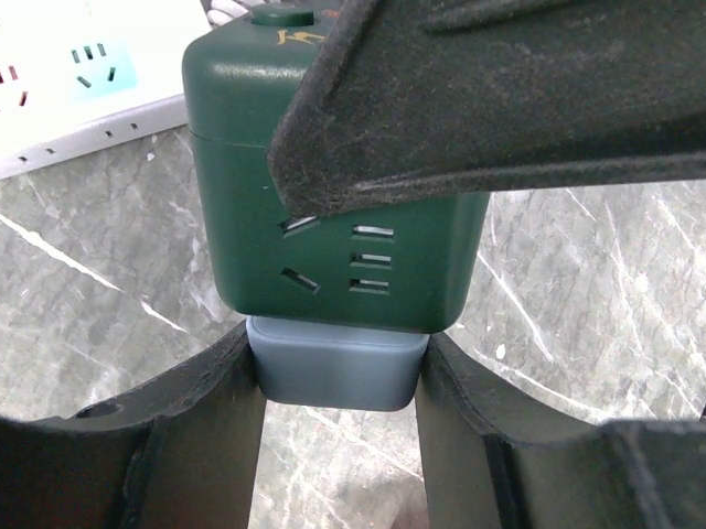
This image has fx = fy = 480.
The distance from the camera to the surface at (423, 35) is 0.06 metres.
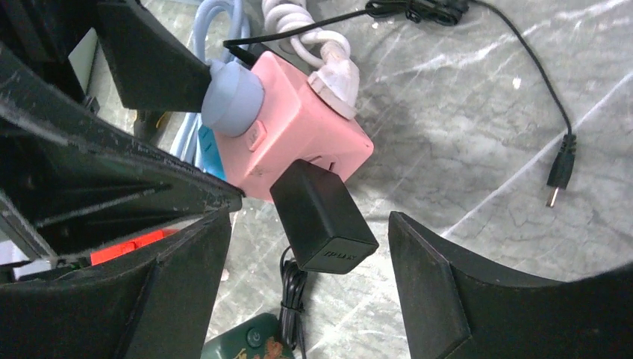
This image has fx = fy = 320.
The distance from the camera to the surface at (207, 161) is 0.20 metres.
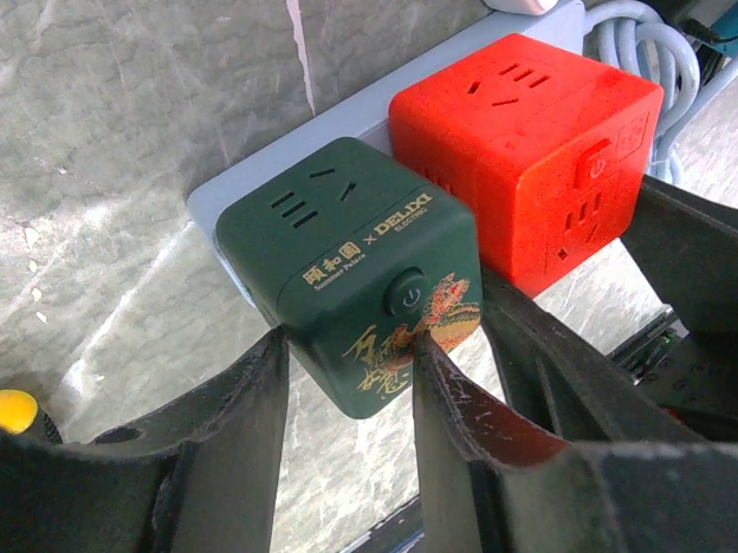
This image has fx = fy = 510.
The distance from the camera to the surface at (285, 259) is 0.13 metres.
